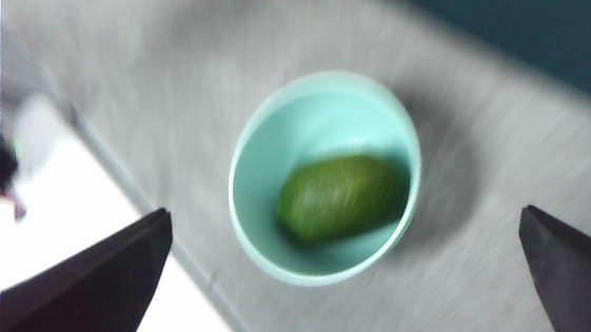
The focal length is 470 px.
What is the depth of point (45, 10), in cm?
54.8
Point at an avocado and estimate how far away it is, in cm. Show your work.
Location: (335, 198)
Edges: (333, 159), (351, 235)
Apparent size = √((351 - 333)² + (235 - 159)²) = 78 px
Physical size ≈ 4.6 cm
Distance = focal length · physical size / apparent size = 470 · 4.6 / 78 = 27.7 cm
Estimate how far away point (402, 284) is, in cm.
29.0
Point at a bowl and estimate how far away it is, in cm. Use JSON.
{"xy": [331, 114], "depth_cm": 30.9}
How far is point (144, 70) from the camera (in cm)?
44.7
